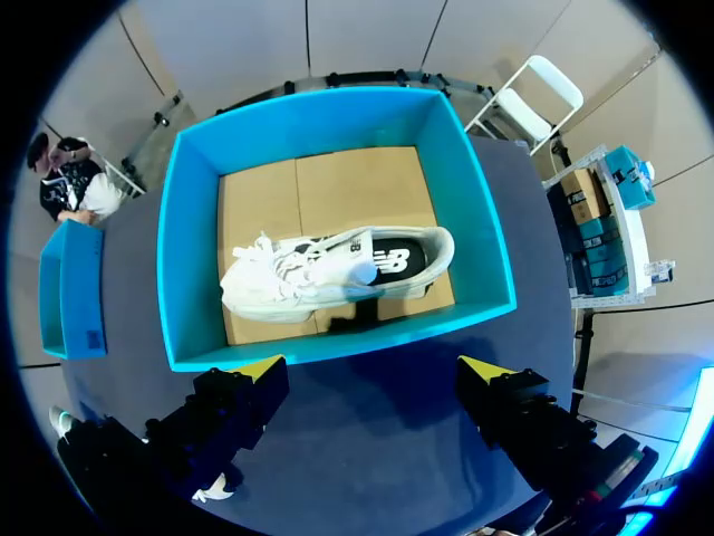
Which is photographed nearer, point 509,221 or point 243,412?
point 243,412

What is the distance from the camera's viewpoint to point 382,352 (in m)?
0.328

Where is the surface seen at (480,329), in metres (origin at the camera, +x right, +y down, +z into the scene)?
(0.177, 0.091, 0.351)

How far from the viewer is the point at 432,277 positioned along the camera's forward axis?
0.801ft

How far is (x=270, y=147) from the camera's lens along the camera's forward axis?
0.982 feet

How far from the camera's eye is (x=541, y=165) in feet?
4.771

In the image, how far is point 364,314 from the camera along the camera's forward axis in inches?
13.00

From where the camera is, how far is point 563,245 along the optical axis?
108.4cm

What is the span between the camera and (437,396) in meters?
0.329

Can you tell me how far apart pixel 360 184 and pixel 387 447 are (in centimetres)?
42.8

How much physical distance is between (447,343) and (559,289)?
29.7 cm

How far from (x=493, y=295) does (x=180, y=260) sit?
1.227 ft

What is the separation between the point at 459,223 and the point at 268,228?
0.276 metres

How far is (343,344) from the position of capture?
7.95 inches

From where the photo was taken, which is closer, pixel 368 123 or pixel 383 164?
pixel 368 123

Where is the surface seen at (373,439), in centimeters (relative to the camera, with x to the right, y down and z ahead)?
(0.1, 26.1, 30.7)

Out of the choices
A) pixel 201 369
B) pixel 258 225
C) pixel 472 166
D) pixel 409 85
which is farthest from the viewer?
pixel 409 85
